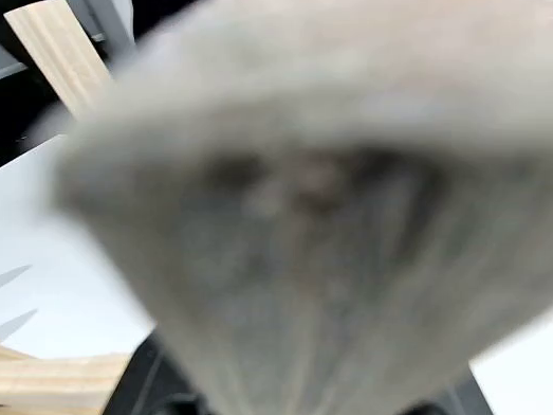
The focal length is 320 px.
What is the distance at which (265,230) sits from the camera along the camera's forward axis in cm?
4.2

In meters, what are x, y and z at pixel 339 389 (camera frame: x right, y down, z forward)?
(0.011, 0.031, 0.051)

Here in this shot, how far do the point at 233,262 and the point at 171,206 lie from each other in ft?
0.04

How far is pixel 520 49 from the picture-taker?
0.131 feet

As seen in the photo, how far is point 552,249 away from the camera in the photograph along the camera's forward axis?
39 mm

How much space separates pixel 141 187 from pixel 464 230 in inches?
1.64

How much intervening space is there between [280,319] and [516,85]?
43 mm

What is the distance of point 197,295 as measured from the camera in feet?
0.15

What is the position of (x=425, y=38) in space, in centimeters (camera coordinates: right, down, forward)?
(2.0, -2.3, 4.4)

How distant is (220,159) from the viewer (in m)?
0.04

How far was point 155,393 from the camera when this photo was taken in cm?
5.4

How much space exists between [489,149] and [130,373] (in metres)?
0.07

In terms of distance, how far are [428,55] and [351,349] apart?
4.3 centimetres

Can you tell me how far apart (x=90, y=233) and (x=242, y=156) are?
0.02 metres

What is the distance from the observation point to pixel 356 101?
0.130 ft

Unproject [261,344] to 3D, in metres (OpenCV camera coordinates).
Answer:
(-0.002, 0.021, 0.049)

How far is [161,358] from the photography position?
0.198 ft

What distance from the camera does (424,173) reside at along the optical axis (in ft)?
0.13
